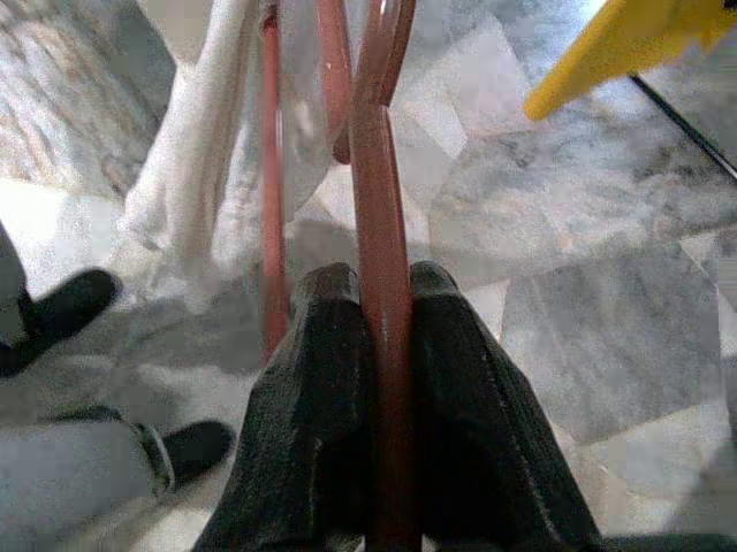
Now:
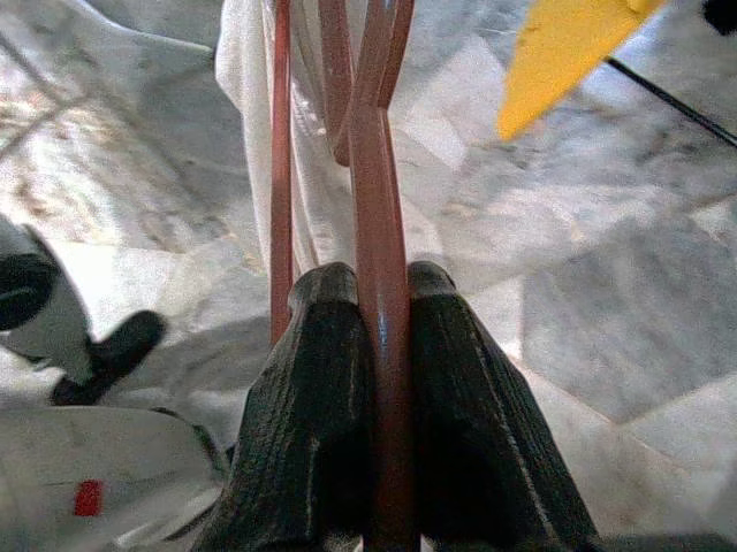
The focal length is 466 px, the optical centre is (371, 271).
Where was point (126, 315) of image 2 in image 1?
[74, 271]
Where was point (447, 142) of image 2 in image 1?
[448, 127]
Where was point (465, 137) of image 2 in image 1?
[467, 125]
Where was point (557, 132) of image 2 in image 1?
[561, 135]
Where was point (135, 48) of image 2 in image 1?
out of view
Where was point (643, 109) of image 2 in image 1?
[647, 123]
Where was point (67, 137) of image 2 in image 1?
[24, 56]
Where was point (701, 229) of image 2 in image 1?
[687, 256]
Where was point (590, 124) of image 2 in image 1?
[594, 131]
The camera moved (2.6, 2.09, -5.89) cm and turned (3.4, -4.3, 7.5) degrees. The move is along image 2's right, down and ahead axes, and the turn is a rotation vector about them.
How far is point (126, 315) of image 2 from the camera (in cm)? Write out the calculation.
In image 1: (74, 271)
Lens distortion: small
With the camera's turn undone = (74, 271) rotated by (-3.4, 4.3, -7.5) degrees = (124, 333)
Parallax in y = 333 − 315 = 18 px
Pixels from centre = 333 − 271 = 62 px
Depth = (focal length × move down − pixels from centre × move ahead) ÷ parallax = (466 × 2.09 − 62 × (-5.89)) ÷ 18 = (973.94 − (-365.18)) ÷ 18 = 1339.12 ÷ 18 = 74.4 cm
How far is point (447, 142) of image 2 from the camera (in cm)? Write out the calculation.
In image 1: (448, 127)
Lens distortion: small
With the camera's turn undone = (448, 127) rotated by (-3.4, 4.3, -7.5) degrees = (465, 144)
Parallax in x = 465 − 447 = 18 px
Pixels from centre = 465 − 371 = 94 px
Depth = (focal length × move right − pixels from centre × move ahead) ÷ parallax = (466 × 2.6 − 94 × (-5.89)) ÷ 18 = (1211.6 − (-553.66)) ÷ 18 = 1765.26 ÷ 18 = 98.1 cm
